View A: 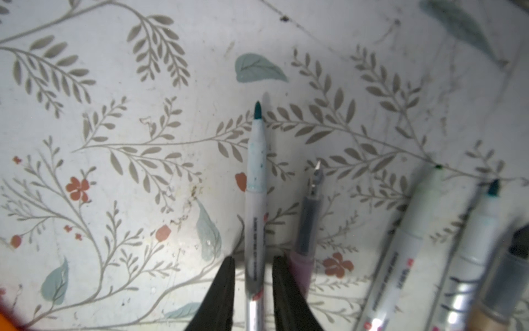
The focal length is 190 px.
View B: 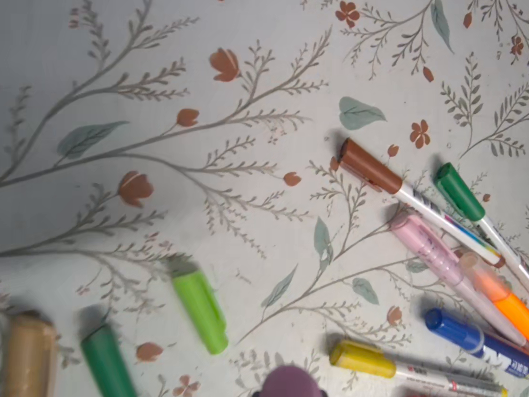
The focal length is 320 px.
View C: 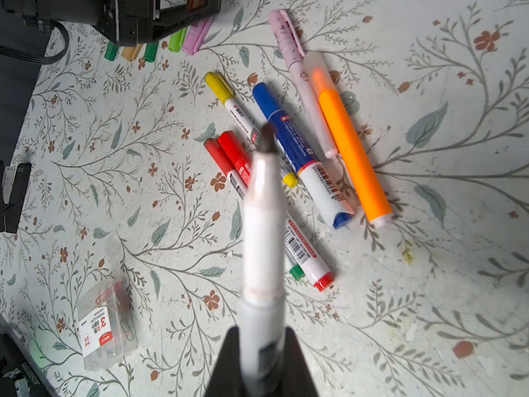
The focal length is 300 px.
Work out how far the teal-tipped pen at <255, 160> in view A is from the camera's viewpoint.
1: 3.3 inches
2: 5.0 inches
1: 3.3 inches
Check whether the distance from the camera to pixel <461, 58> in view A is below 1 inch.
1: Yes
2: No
2: No
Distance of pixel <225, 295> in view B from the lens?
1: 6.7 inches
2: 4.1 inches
1: 6.7 inches
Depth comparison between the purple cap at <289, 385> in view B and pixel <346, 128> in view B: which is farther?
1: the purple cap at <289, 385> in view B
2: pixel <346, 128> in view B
2: pixel <346, 128> in view B
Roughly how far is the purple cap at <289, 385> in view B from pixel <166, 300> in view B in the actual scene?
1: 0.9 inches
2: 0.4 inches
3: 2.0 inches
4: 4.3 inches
4: 4.3 inches
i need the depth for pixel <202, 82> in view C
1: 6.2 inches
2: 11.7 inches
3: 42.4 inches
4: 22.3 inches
2: 11.7 inches
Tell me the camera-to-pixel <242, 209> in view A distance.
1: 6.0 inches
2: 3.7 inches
2: 3.7 inches
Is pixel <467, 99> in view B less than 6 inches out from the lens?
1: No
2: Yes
1: No
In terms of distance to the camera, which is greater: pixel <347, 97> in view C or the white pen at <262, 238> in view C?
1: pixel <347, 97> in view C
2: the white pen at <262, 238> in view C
1: pixel <347, 97> in view C
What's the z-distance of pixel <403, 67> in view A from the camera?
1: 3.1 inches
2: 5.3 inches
1: 3.1 inches
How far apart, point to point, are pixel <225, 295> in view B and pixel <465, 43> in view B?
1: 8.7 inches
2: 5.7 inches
1: 8.7 inches
